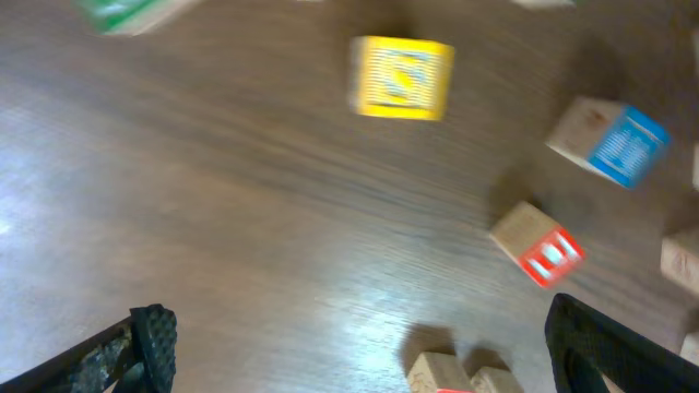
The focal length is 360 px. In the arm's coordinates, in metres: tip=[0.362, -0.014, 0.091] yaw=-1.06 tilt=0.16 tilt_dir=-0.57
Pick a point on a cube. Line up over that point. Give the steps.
Cube: at (607, 138)
Where the gripper would land: (322, 189)
Error right in the picture: about 0.134 m
Error up in the picture: about 0.032 m
Picture right, in the arm's axes = (cos(yaw), sin(yaw)) = (cos(-1.06), sin(-1.06)) = (0.489, -0.872)
Picture up, in the arm's axes = (-sin(yaw), cos(yaw)) = (0.872, 0.489)
Move = error right * picture right + error up * picture up = 0.134 * (0.489, -0.872) + 0.032 * (0.872, 0.489) = (0.093, -0.101) m
New position = tip + move = (0.362, -0.014) + (0.093, -0.101) = (0.455, -0.115) m
Length of the move = sqrt(0.093^2 + (-0.101)^2) = 0.137 m
Already lined up (within 0.02 m)? 0.137 >= 0.02, so no
